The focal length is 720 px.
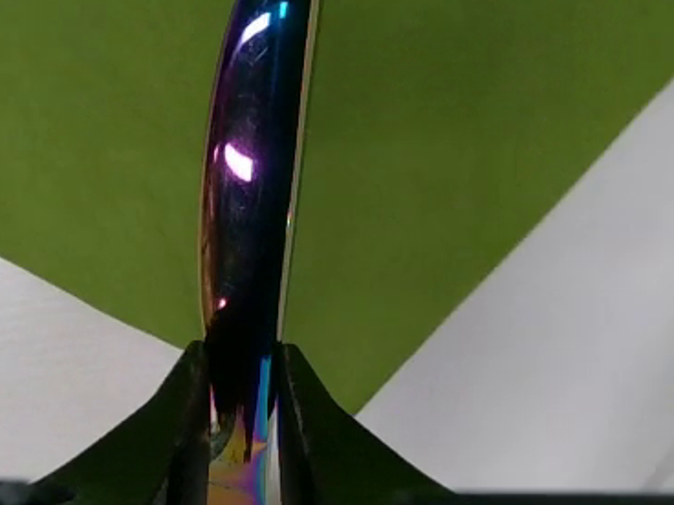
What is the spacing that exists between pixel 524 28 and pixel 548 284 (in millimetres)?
80

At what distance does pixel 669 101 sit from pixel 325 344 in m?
0.12

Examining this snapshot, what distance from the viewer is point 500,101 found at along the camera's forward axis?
19.2 centimetres

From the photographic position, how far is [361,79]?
18.2cm

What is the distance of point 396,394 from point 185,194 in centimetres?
10.0

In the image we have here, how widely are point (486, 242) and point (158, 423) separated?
139 mm

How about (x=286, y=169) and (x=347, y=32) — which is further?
(x=347, y=32)

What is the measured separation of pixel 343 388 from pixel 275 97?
0.14m

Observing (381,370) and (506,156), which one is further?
(381,370)

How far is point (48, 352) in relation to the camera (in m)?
0.21

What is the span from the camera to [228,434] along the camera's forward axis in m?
0.14

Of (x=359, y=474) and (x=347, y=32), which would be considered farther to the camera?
(x=347, y=32)

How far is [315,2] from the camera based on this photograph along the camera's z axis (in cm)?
10.8

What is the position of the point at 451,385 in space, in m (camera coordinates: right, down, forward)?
(0.037, 0.044, 0.241)

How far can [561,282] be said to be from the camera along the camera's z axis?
0.23 m

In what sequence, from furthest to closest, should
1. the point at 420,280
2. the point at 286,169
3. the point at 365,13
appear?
the point at 420,280 → the point at 365,13 → the point at 286,169

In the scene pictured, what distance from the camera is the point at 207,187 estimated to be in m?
0.12

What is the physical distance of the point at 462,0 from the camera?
0.18 metres

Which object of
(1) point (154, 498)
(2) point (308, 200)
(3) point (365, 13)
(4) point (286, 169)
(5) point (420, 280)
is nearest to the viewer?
(1) point (154, 498)

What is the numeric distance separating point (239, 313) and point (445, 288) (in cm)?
10.5

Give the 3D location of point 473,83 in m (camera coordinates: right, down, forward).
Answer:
(0.034, -0.043, 0.188)

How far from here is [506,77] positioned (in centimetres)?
18.9

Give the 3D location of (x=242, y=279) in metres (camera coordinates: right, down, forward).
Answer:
(-0.016, 0.005, 0.123)
